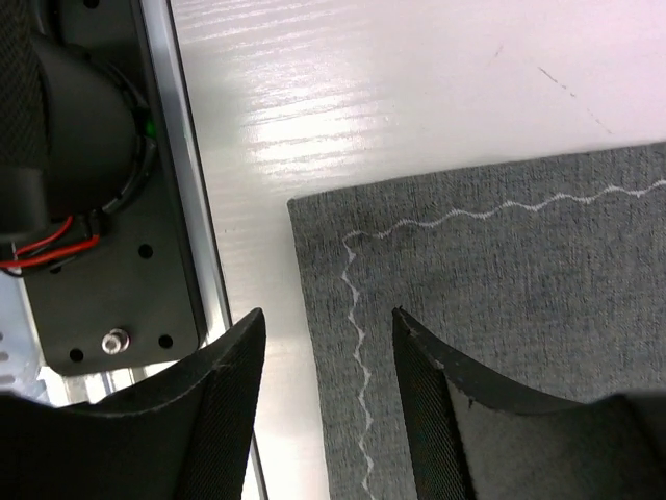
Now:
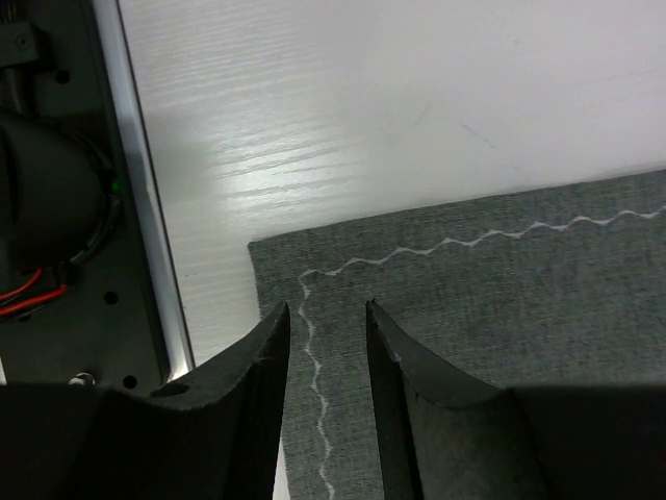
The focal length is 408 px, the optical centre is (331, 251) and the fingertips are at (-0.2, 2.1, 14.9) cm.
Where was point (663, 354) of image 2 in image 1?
out of view
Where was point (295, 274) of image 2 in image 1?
[338, 235]
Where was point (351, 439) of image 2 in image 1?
[393, 411]
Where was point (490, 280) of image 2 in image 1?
[554, 249]
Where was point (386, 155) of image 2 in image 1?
[448, 103]
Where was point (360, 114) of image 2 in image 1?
[423, 53]
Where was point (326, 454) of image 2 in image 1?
[366, 426]
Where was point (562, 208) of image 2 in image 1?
[642, 171]
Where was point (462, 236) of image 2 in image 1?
[526, 200]
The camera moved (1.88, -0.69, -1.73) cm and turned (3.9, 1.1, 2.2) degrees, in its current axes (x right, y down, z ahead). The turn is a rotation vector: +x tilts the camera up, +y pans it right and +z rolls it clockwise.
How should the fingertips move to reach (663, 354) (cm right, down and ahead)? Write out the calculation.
In image 1: out of view, so can't triangulate
Depth by eye: about 20.4 cm
Right of the camera: about 16.8 cm
Down from the camera: about 5.2 cm
Offset = (right, down, depth) - fingertips = (16.8, 5.2, 20.4) - (-0.2, 2.1, 14.9) = (17.0, 3.1, 5.5) cm
Between the fingers? no
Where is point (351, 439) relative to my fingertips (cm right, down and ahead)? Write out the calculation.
In image 1: (393, 411)
Lens distortion: small
Corrected for the turn = (393, 411) rotated by (-3.9, -1.1, -2.2) degrees = (394, 441)
Parallax in x = 394 - 351 = 43 px
Pixels from centre = 394 - 331 = 63 px
Depth = (focal length * move right - pixels from centre * move ahead) / parallax = (408 * 1.88 - 63 * (-1.73)) / 43 = (767.04 - (-108.99)) / 43 = 876.03 / 43 = 20.4 cm
Right of the camera = (x - centre x) * depth / focal length = (351 - 331) * 20.4 / 408 = 1.0 cm
Down from the camera = (y - centre y) * depth / focal length = (439 - 251) * 20.4 / 408 = 9.4 cm
Offset = (right, down, depth) - fingertips = (1.0, 9.4, 20.4) - (-0.2, 2.1, 14.9) = (1.2, 7.3, 5.5) cm
Between the fingers? no
